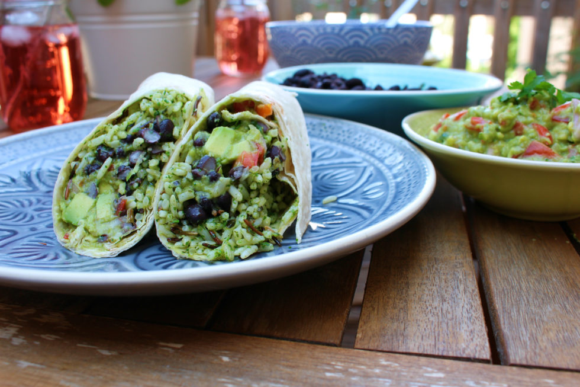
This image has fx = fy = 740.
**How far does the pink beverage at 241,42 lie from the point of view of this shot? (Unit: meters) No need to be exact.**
~0.90 m

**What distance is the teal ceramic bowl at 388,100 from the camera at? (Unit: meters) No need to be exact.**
~0.55 m

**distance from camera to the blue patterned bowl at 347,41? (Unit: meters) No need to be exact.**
~0.71 m

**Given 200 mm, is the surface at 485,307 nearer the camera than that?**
no

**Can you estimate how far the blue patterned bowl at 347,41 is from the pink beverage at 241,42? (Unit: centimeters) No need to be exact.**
~22 cm

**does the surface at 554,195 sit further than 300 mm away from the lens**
yes

